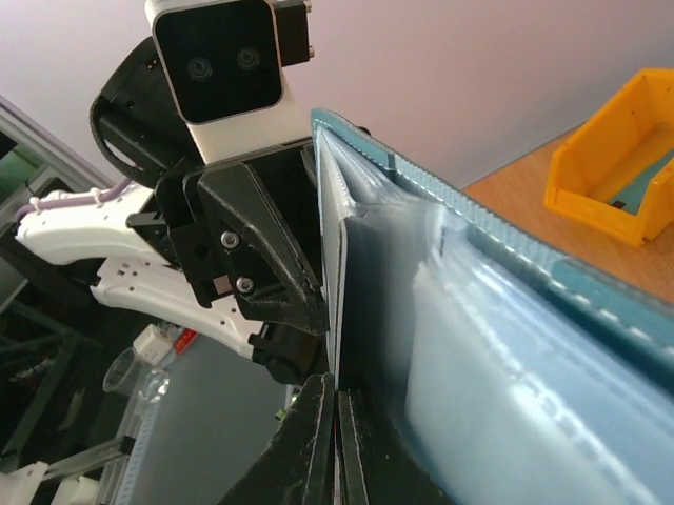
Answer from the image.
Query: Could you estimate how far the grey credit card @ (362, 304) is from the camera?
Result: around 9.1cm
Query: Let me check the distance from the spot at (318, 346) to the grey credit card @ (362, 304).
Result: around 42.0cm
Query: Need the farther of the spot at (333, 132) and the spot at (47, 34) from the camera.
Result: the spot at (47, 34)
